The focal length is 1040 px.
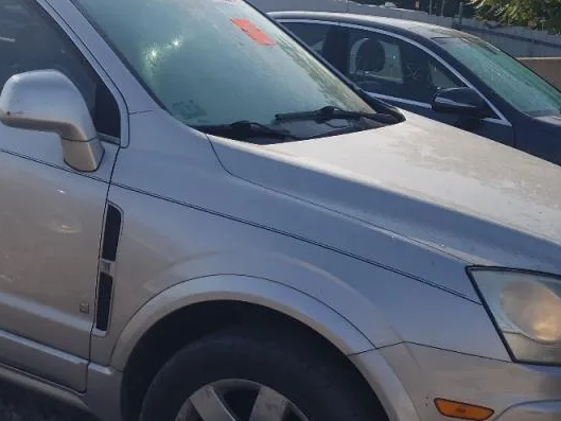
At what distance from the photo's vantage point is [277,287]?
3.01 m

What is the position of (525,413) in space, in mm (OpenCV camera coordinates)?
(651, 545, 2870)

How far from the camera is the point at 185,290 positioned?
3132 mm

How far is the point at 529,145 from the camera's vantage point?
22.1 feet

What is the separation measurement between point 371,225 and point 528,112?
4140 millimetres

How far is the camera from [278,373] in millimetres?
3001

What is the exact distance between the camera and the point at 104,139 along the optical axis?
335 cm

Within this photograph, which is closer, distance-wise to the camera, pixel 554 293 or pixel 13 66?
pixel 554 293

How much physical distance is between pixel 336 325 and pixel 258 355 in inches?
10.4

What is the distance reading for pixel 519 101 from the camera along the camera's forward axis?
7.04 metres

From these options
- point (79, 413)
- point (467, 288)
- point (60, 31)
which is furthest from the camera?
point (79, 413)

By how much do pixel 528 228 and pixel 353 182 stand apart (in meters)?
0.52

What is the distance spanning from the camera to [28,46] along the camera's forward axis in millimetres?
3589

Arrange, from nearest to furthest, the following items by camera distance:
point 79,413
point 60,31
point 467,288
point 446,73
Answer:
point 467,288
point 60,31
point 79,413
point 446,73

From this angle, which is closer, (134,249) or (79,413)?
(134,249)

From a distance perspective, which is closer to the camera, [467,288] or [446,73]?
[467,288]

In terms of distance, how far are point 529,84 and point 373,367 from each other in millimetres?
4985

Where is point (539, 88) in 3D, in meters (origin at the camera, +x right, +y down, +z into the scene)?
(1.77, -0.84, 7.53)

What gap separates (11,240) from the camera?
344 cm

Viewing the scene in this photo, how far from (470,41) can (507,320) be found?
504 cm

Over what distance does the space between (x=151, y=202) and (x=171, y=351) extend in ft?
1.67

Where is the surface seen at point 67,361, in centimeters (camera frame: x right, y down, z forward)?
(-72, 51, 342)

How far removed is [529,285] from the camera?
2.97 metres
